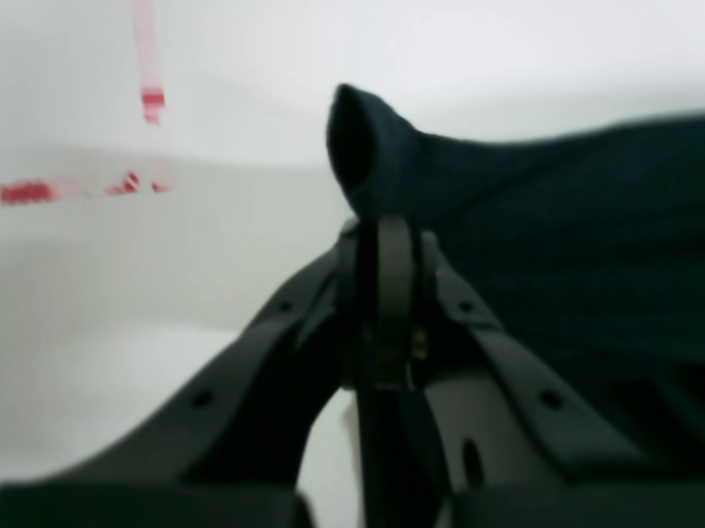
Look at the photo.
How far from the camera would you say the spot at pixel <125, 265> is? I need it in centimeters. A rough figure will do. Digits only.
18
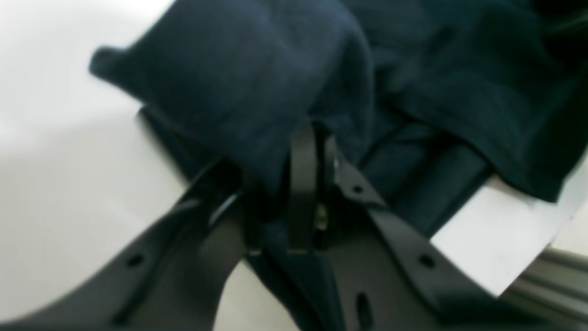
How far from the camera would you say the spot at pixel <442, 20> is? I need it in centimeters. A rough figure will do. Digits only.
22
